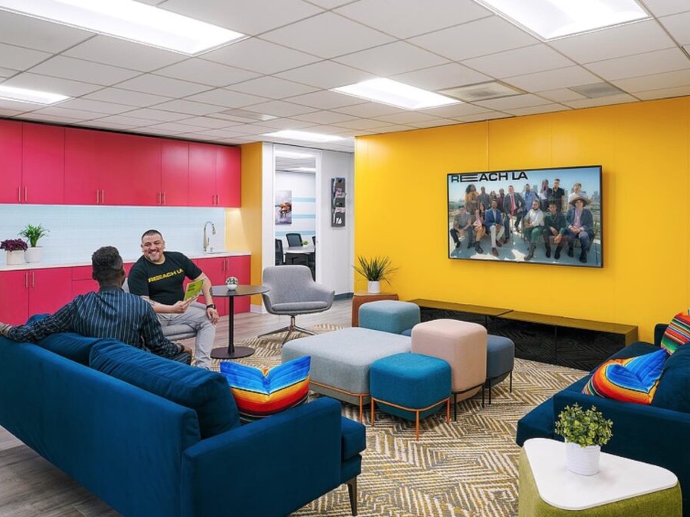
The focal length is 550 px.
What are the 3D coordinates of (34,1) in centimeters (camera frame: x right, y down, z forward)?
(-189, -157, 341)

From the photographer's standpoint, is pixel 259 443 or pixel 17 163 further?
pixel 17 163

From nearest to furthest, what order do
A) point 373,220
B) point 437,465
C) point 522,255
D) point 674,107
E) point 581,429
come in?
point 581,429, point 437,465, point 674,107, point 522,255, point 373,220

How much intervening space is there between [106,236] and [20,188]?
145 cm

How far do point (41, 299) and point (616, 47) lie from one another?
6.68 metres

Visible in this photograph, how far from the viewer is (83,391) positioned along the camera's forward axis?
2.67m

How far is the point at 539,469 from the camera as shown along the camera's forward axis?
2.20 meters

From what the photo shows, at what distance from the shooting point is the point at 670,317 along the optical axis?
560 centimetres

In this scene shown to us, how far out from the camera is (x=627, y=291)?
19.2 ft

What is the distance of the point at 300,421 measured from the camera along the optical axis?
8.20ft

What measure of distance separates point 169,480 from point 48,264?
5703 millimetres

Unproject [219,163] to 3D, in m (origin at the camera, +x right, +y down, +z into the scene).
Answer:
(-2.03, -1.55, 9.04)

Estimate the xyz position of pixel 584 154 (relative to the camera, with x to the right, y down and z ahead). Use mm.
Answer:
(2635, -1142, 6039)

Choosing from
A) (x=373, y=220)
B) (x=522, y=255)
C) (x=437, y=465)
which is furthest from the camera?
(x=373, y=220)

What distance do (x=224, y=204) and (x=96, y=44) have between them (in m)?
5.27

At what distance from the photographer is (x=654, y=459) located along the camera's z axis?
96.3 inches

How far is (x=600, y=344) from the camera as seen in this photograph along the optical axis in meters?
5.52

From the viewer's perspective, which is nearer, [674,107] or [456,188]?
[674,107]

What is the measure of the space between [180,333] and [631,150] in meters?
4.90

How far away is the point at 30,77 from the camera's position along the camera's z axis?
15.9ft

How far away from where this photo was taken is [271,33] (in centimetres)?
371

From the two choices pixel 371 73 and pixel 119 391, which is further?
pixel 371 73

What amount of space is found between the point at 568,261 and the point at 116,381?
5049 millimetres
